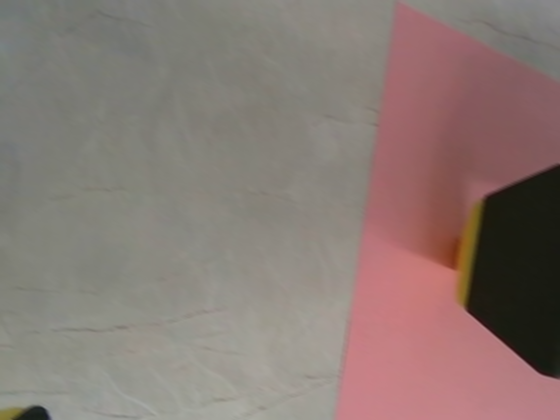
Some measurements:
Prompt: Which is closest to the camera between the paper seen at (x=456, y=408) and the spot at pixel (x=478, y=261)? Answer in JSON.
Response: {"answer": "spot at pixel (x=478, y=261)"}

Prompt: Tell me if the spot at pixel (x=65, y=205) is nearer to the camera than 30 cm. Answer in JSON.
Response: {"answer": true}

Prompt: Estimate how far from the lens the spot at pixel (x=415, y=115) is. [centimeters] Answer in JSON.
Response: {"answer_cm": 18.5}

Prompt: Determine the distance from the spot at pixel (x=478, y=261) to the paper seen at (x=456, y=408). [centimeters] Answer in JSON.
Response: {"answer_cm": 7.2}

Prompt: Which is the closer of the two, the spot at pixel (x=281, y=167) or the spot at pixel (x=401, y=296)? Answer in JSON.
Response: {"answer": "spot at pixel (x=281, y=167)"}

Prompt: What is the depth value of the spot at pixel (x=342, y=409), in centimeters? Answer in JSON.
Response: {"answer_cm": 17.3}

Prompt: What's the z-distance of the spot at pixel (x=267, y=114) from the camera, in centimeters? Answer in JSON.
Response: {"answer_cm": 15.6}

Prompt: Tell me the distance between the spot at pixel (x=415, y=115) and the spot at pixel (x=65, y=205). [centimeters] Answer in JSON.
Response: {"answer_cm": 11.6}

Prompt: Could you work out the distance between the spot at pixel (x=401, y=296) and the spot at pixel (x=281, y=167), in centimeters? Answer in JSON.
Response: {"answer_cm": 6.5}

